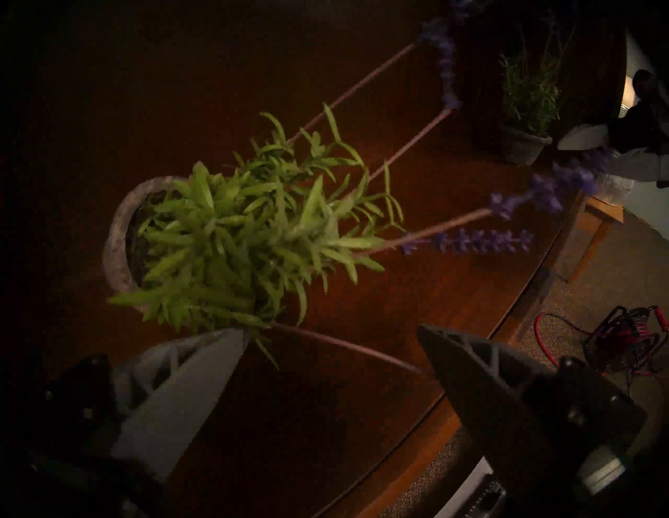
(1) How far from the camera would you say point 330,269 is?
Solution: 220 millimetres
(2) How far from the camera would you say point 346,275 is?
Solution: 215 millimetres
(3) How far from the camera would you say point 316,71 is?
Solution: 273 millimetres
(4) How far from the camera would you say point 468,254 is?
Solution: 235 millimetres
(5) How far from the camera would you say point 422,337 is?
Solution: 109 millimetres
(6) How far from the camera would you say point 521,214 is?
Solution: 289 millimetres
